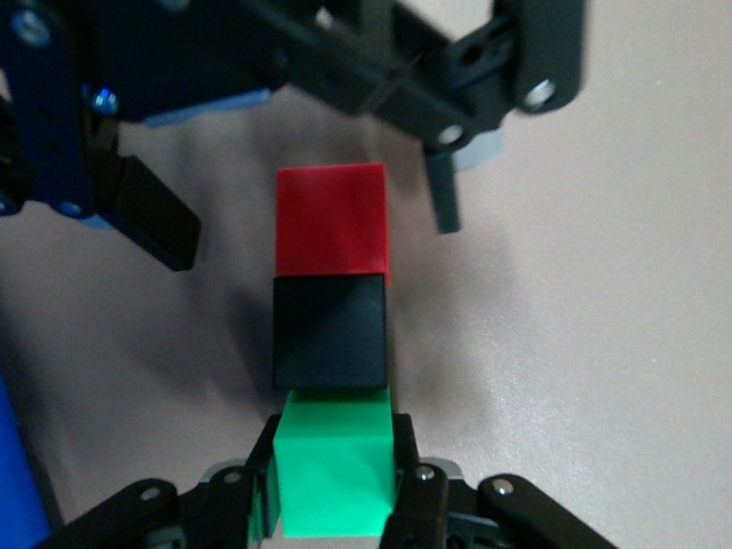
[INFO] depth of the red cube @ column 332, row 220: 13.5 centimeters
[INFO] the green cube @ column 336, row 478 depth estimate: 12.2 centimeters
[INFO] front-most of the spot at pixel column 625, row 176, the spot at pixel column 423, row 475: The spot at pixel column 423, row 475
[INFO] the spot at pixel column 121, row 144 range from camera: 18.2 centimeters
[INFO] the spot at pixel column 557, row 375 distance from viewpoint: 16.3 centimeters
[INFO] range to the spot at pixel column 85, row 189: 10.4 centimeters
[INFO] nearest to cam (the spot at pixel column 518, row 136|the spot at pixel column 456, row 504): The spot at pixel column 456, row 504
